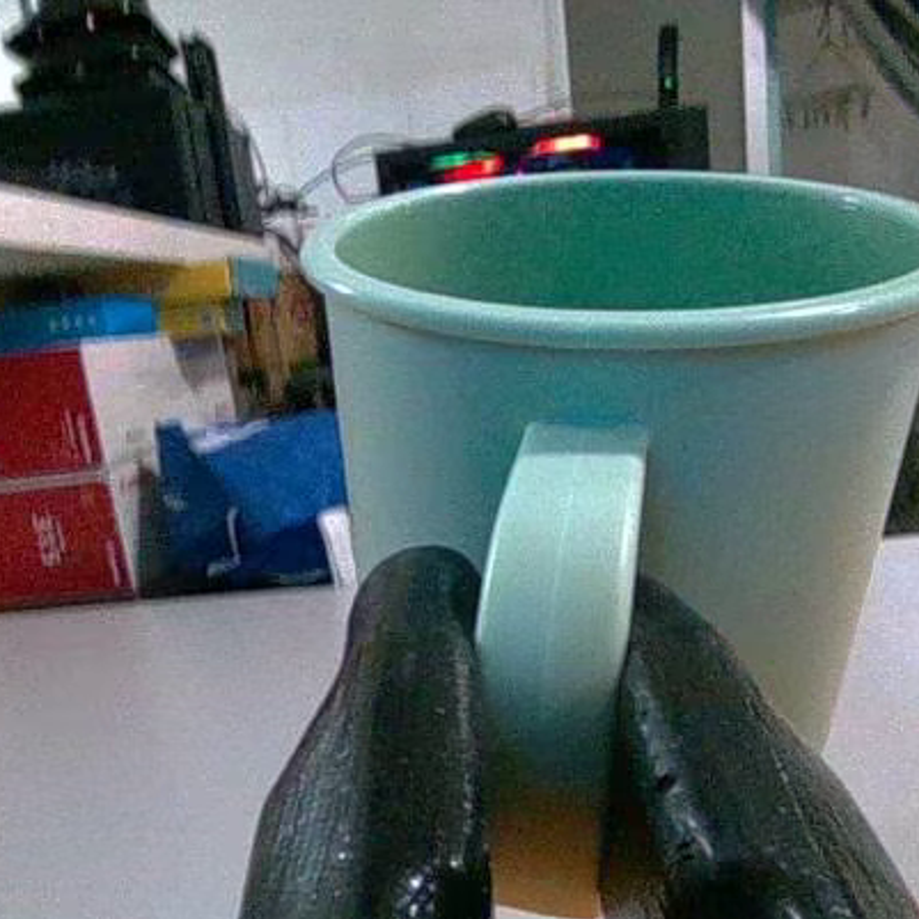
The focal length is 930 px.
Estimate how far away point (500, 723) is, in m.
0.073
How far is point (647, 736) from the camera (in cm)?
6.7
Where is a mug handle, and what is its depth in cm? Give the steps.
Location: (553, 617)
Opposite edges: (479, 657), (620, 673)
Size in pixels = √((620 - 479)² + (673 - 657)²) = 142 px
Actual size ≈ 1.1 cm
Depth = focal length · actual size / size in pixels = 930 · 1.1 / 142 = 7.2 cm
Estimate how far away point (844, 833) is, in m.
0.061
